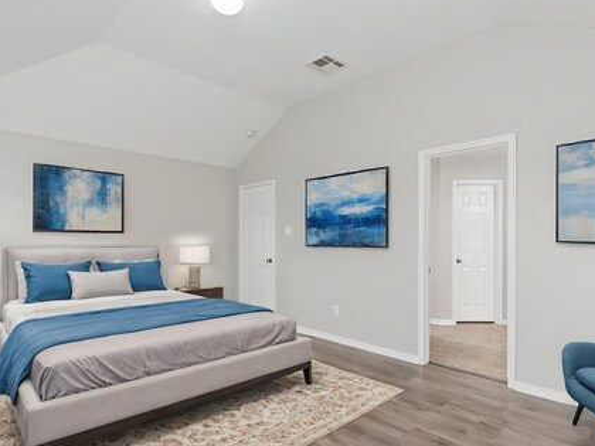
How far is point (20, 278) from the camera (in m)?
4.125
